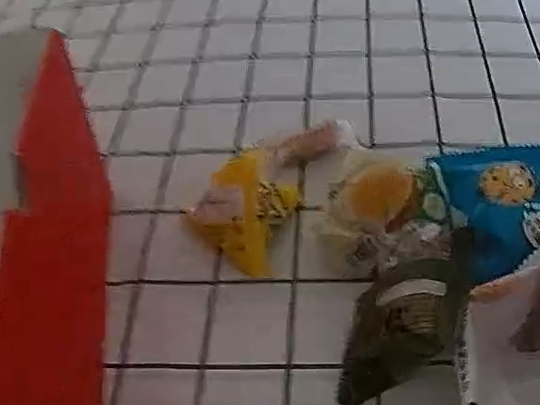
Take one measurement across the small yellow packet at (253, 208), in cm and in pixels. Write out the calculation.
Real span ≈ 4.3 cm
Edges: (218, 248), (278, 182)
Span in the image = √((278 - 218)² + (248 - 182)²) = 89 px
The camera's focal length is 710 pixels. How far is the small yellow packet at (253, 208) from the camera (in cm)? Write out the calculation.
Distance = focal length × real span / span in the image = 710 × 4.3 / 89 = 34.3 cm
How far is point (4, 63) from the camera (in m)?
0.29
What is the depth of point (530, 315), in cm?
26.1
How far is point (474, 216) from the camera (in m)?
0.32
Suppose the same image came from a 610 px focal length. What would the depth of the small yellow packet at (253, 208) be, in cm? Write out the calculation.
Distance = focal length × real span / span in the image = 610 × 4.3 / 89 = 29.5 cm
